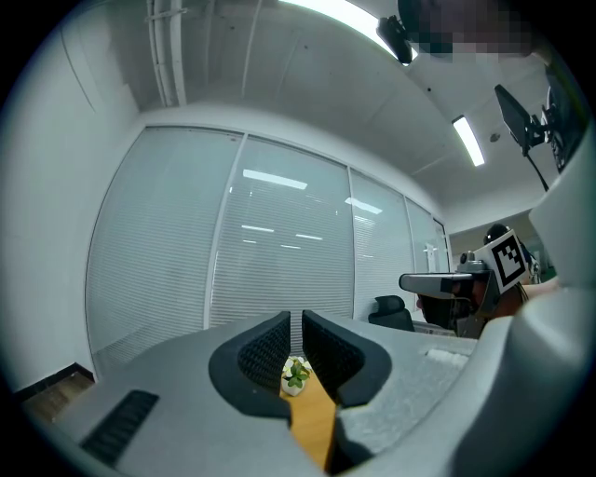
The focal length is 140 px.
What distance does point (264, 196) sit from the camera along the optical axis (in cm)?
105.6

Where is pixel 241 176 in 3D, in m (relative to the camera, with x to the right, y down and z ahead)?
(-0.427, -0.494, 1.025)

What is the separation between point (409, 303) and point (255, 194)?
6.818ft

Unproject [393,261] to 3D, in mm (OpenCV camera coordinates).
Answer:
(1101, 254, 1392)

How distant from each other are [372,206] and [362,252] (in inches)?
23.56

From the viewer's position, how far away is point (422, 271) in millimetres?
1594

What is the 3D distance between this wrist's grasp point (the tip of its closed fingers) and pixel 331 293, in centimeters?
105.7

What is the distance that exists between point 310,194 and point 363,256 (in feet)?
2.490

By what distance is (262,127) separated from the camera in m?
1.202

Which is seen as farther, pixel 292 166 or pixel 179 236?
pixel 292 166

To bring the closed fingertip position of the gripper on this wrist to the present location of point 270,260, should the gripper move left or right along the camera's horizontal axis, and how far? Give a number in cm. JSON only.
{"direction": "left", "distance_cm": 18.2}

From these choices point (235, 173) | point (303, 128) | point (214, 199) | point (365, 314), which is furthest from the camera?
point (303, 128)

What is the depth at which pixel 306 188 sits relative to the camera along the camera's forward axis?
1205 millimetres

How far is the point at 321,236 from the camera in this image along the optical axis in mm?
1146

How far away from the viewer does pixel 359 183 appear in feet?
4.849

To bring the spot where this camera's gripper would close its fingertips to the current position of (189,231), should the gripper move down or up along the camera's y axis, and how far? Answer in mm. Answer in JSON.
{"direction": "up", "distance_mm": 102}

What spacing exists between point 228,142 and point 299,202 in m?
0.857

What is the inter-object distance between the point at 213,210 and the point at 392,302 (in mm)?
1697

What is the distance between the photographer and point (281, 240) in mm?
1022

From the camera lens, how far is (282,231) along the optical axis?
1.042 metres

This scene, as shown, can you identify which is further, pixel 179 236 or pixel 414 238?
pixel 414 238

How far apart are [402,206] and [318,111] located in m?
1.803

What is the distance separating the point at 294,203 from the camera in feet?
3.703

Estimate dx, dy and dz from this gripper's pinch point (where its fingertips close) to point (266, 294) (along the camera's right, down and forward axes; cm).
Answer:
(-20.1, 32.4, 78.9)

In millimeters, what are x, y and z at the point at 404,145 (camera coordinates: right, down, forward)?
(1928, -1648, 1854)

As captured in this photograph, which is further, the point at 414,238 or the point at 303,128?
the point at 414,238

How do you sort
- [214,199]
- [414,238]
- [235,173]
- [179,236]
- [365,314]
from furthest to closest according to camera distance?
[414,238] > [365,314] > [235,173] > [214,199] > [179,236]
